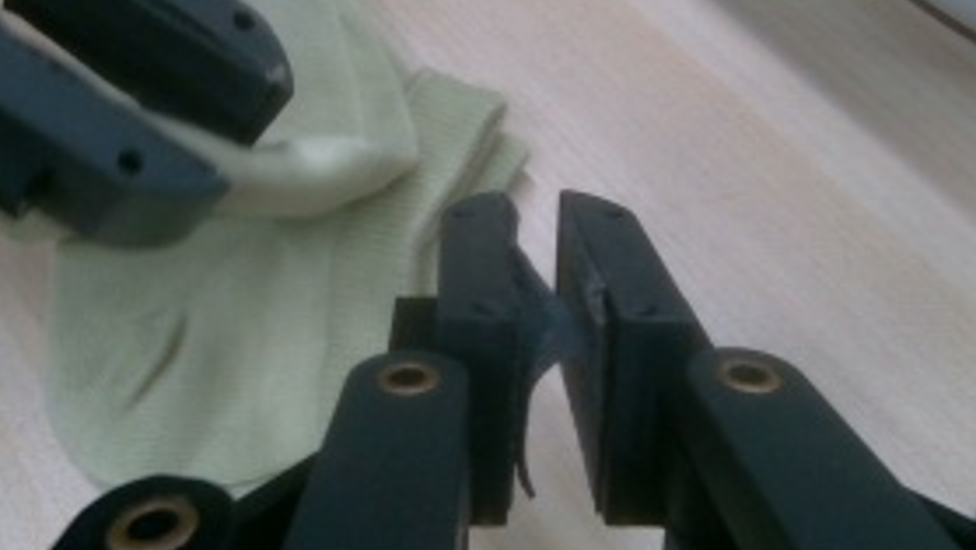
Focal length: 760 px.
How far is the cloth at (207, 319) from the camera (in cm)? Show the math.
Physical size ≈ 10.1 cm
Edges: (94, 474), (398, 58)
Size in pixels = √((398 - 94)² + (474 - 58)²) = 515 px
Distance = focal length · physical size / size in pixels = 760 · 10.1 / 515 = 14.9 cm
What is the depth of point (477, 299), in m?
0.073
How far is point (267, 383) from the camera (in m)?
0.141
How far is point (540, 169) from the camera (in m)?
0.156
